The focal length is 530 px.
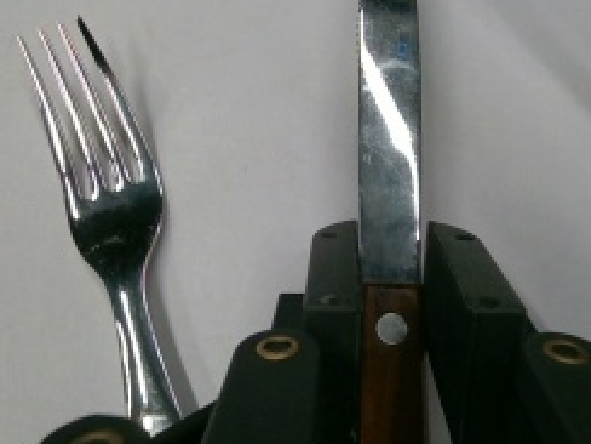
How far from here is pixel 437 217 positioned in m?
0.126

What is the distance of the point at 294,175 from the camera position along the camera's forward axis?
0.443 feet

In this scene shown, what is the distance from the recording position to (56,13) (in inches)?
6.50

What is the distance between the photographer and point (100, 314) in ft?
0.418

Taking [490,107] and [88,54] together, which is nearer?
[490,107]

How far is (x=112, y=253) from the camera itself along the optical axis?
0.129m

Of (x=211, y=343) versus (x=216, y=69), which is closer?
(x=211, y=343)

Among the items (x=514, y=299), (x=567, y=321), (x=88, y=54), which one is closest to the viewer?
(x=514, y=299)

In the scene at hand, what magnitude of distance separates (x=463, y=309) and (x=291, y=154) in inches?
2.97

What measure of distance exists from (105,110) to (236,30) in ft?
0.142

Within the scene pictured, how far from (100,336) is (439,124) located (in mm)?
98

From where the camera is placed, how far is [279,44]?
15.1cm

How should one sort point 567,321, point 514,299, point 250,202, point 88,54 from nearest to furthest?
point 514,299
point 567,321
point 250,202
point 88,54

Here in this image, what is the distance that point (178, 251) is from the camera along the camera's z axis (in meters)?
0.131

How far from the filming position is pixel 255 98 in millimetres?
145

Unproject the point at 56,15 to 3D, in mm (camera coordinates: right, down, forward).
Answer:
(-72, -62, 165)

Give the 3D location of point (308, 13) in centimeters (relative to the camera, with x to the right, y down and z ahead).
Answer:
(0.4, -6.1, 15.4)

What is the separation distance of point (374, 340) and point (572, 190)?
73 mm

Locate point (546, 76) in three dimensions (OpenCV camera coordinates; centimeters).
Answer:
(6.8, -3.9, 13.7)

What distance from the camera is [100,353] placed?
0.406ft

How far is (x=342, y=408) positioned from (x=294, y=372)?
1.5 cm

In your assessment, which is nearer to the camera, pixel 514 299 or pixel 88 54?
pixel 514 299

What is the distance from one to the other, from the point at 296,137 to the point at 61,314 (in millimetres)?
72
